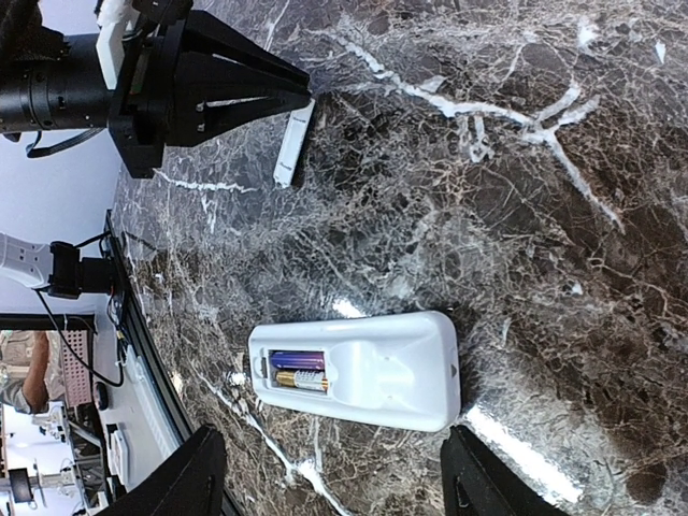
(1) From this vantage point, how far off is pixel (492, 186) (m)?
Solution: 0.134 meters
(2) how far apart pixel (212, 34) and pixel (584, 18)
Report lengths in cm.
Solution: 17.5 centimeters
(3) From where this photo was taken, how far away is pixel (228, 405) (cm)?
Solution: 27.3 centimeters
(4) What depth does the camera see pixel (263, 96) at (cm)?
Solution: 17.9 centimeters
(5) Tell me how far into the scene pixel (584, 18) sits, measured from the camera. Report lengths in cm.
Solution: 10.1 centimeters
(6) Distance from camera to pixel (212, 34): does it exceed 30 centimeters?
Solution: Nope
